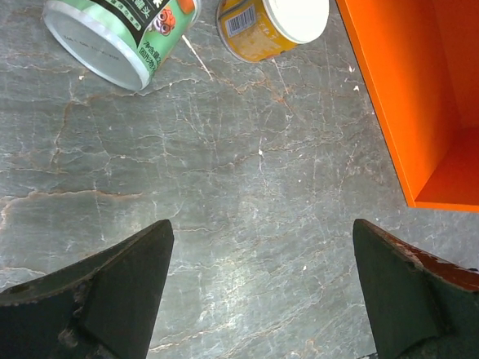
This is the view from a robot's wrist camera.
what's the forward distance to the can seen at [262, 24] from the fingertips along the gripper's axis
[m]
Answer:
0.166m
